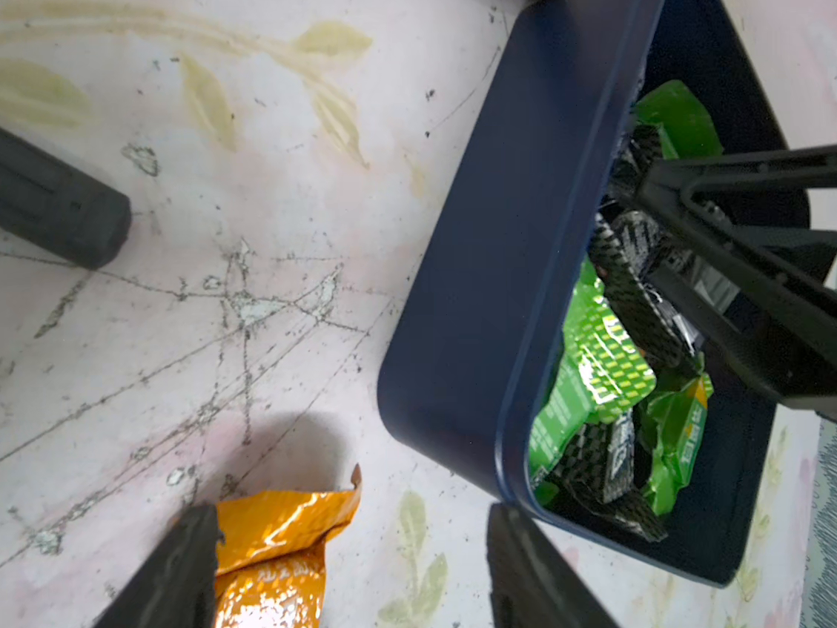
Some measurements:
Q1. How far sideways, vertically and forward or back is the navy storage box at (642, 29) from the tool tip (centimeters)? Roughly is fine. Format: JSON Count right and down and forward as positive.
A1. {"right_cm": 9, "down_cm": -8, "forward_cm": 11}

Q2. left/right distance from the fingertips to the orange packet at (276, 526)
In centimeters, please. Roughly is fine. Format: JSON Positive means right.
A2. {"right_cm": -2}

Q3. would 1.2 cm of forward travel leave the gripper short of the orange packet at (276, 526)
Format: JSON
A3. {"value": true}

